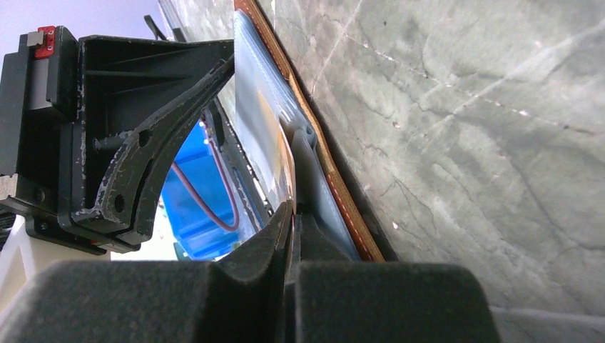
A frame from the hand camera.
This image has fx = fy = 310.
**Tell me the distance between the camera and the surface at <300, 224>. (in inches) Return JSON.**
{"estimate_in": 4.3}

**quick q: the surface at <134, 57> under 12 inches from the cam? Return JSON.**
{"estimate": true}

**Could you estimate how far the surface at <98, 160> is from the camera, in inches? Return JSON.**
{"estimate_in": 5.5}

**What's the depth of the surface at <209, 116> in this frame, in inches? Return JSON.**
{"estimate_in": 14.9}

